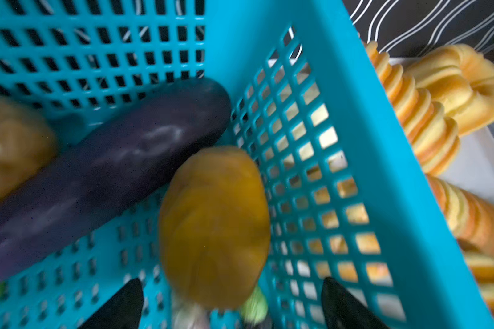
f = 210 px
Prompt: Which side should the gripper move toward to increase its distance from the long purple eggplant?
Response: right

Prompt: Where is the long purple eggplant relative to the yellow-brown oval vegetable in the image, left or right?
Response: left

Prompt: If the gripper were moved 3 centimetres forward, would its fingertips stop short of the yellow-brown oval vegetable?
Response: no

